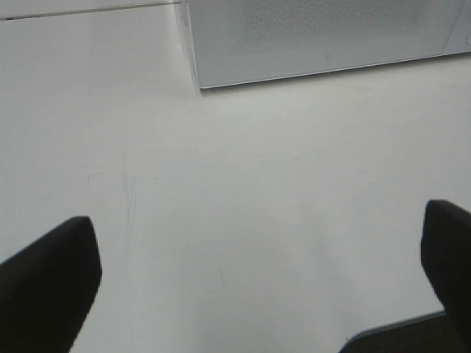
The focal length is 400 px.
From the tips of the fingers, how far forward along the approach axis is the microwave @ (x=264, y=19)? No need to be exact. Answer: 39 centimetres
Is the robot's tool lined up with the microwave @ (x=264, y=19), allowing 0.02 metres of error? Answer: Nope
